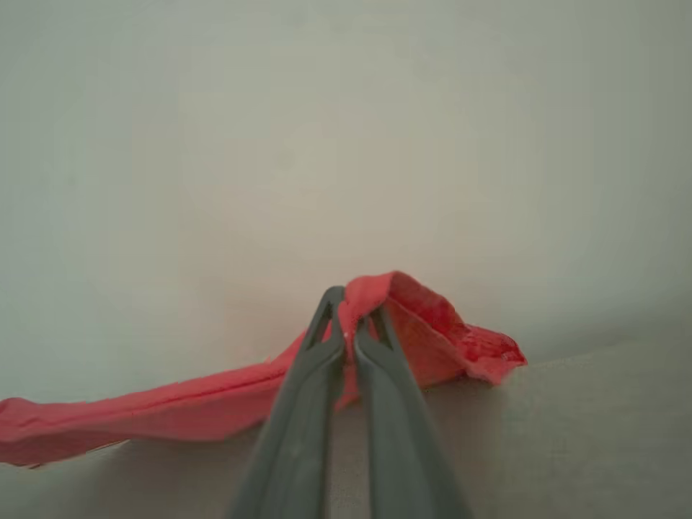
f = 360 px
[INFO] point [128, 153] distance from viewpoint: 36 centimetres
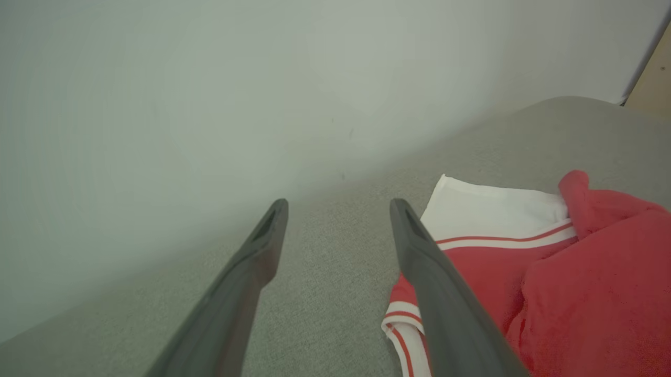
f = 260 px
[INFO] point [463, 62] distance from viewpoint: 47 centimetres
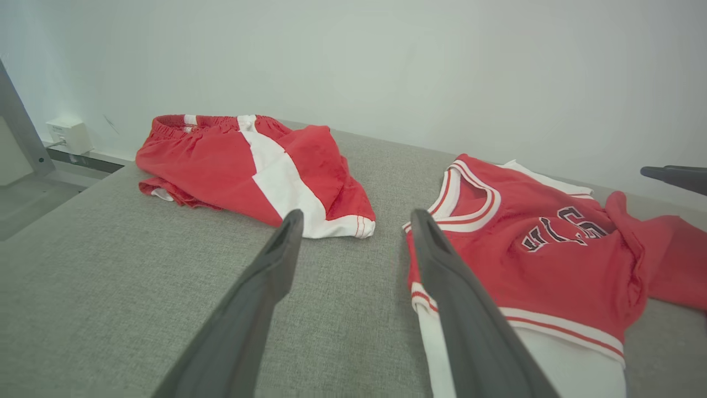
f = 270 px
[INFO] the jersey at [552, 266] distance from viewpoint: 21 centimetres
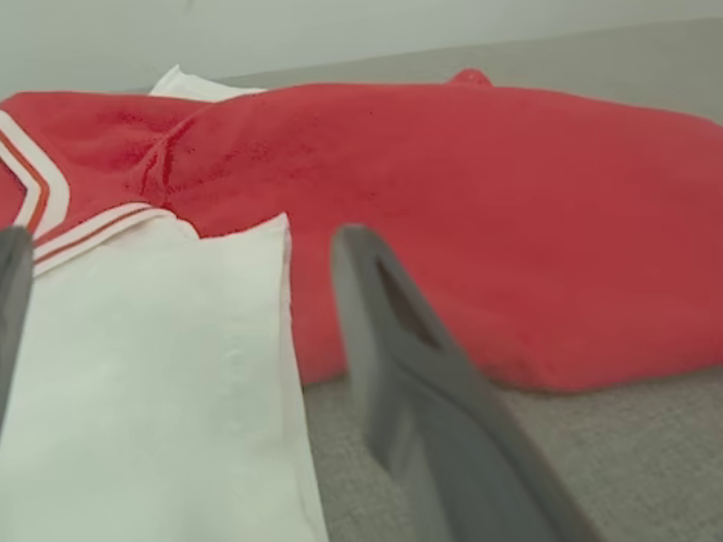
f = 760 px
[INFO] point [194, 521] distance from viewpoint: 18 centimetres
